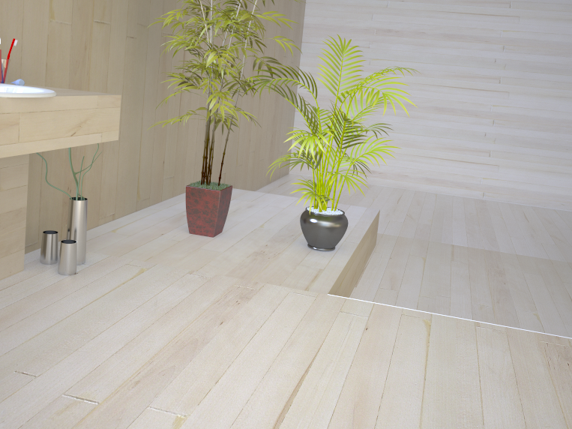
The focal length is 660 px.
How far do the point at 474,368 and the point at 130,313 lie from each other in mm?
1219

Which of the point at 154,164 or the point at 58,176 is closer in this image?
the point at 58,176

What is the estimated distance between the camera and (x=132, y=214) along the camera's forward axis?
395 cm

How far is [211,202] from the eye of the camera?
3.55 m

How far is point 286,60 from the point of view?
697cm

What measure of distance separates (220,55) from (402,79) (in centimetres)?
444

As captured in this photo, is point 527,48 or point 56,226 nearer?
point 56,226

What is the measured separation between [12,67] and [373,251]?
2.82m

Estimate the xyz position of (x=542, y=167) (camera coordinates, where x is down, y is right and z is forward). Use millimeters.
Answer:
(-507, 2749, 7178)

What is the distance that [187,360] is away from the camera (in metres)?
2.12

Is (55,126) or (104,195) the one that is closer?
(55,126)

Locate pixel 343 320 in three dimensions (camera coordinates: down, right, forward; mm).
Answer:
(404, 221, 2600)

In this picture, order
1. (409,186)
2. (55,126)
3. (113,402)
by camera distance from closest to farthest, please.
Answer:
1. (113,402)
2. (55,126)
3. (409,186)

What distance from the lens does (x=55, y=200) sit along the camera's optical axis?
316cm

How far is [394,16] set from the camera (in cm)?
725

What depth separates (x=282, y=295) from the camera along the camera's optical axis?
9.23ft

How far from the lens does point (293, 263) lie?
3.28 m

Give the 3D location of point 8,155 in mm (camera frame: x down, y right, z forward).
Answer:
(-173, -819, 1930)

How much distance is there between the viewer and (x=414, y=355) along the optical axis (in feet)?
7.71

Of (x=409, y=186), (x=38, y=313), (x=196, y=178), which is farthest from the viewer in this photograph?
(x=409, y=186)

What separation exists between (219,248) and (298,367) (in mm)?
1344

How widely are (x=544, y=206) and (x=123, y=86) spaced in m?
5.21

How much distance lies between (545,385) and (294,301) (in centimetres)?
98
